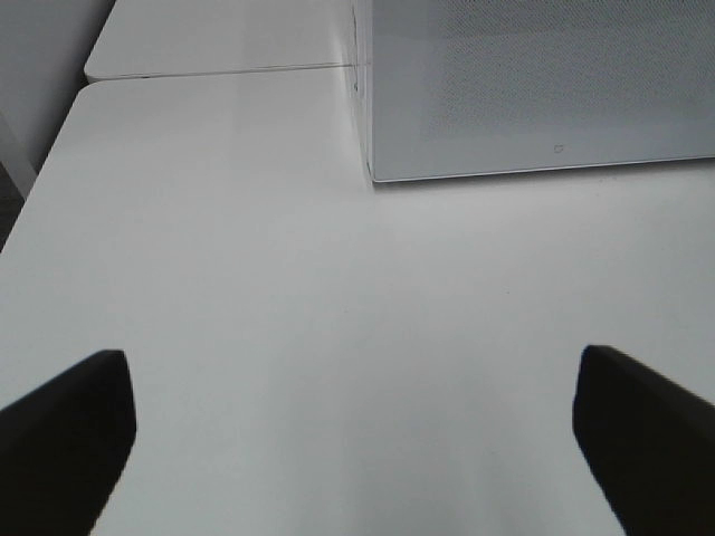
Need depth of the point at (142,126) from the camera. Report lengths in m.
0.634

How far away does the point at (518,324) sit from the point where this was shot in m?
0.427

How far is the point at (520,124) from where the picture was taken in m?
0.490

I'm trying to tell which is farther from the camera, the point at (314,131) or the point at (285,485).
point at (314,131)

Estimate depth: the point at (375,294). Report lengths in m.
0.455

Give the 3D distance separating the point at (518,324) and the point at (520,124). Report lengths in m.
0.180

